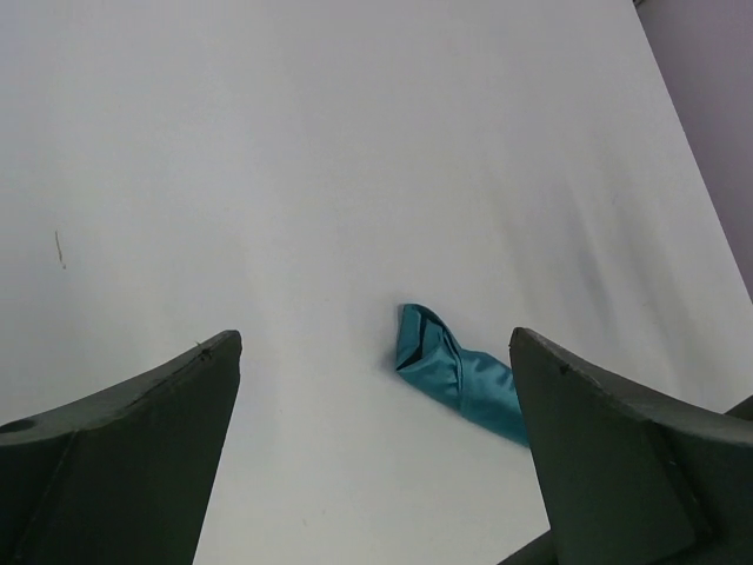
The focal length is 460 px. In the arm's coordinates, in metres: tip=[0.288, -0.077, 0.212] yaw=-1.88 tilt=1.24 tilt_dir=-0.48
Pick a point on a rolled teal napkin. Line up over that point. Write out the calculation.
Rolled teal napkin: at (453, 367)
Spot straight below the gripper: (248, 392)
Error right in the image ≈ 0.149 m
Error up in the image ≈ 0.021 m
Image right, in the arm's axes = (cos(yaw), sin(yaw)) = (cos(-1.88), sin(-1.88)) = (-0.304, -0.953)
Image up, in the arm's axes = (-sin(yaw), cos(yaw)) = (0.953, -0.304)
Move = error right × image right + error up × image up = 0.149 × (-0.304, -0.953) + 0.021 × (0.953, -0.304) = (-0.025, -0.148) m
New position = tip + move = (0.288, -0.077) + (-0.025, -0.148) = (0.263, -0.225) m
Distance to move = √((-0.025)² + (-0.148)²) = 0.150 m
Lined up already (within 0.02 m)? 0.150 ≥ 0.02, so no
